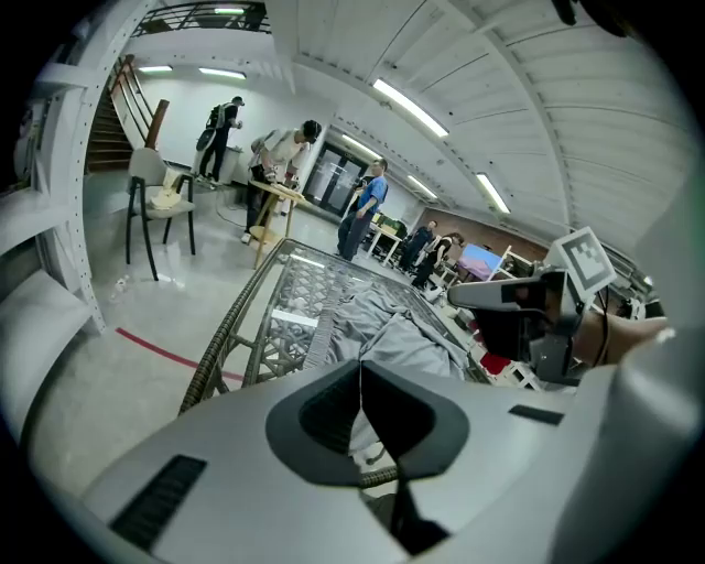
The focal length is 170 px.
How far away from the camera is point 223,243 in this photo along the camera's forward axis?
146.0cm

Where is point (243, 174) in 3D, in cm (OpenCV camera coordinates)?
(-236.6, -225.4, 278.5)

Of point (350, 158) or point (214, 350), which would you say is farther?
point (350, 158)

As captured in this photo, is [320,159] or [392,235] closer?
[392,235]

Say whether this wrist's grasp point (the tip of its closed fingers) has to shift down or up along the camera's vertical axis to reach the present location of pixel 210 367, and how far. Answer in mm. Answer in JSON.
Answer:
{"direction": "down", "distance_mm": 41}

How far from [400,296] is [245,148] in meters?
4.255

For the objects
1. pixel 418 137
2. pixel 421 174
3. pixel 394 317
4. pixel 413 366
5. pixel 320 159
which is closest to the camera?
pixel 413 366

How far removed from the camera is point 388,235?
3477 mm

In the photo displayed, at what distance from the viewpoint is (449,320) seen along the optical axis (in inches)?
115.01

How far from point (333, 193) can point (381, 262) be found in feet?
11.917

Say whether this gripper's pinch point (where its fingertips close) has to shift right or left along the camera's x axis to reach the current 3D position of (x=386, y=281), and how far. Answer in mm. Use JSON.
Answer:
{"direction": "right", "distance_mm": 120}

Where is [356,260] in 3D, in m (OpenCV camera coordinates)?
(0.012, -0.400, 3.261)

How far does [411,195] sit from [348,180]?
8.059ft

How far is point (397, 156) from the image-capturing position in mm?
4162

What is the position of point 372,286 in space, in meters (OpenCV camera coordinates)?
(0.055, 0.020, 0.529)

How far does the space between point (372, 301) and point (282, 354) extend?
28.7 cm

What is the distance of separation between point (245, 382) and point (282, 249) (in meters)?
0.403

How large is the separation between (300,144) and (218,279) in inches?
63.23

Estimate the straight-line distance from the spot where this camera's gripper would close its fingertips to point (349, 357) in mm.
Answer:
137

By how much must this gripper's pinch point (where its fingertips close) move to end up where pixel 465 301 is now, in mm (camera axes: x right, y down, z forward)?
(115, -30, 58)

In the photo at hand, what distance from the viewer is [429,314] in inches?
24.08

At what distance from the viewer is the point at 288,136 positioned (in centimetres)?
134.9

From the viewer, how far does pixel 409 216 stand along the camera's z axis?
617.6 centimetres

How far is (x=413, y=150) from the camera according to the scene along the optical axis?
342.6 cm

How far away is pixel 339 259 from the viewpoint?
2.092ft

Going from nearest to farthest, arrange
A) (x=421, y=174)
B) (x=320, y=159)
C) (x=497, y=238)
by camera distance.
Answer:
(x=497, y=238) → (x=421, y=174) → (x=320, y=159)

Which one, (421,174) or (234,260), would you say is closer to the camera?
(234,260)
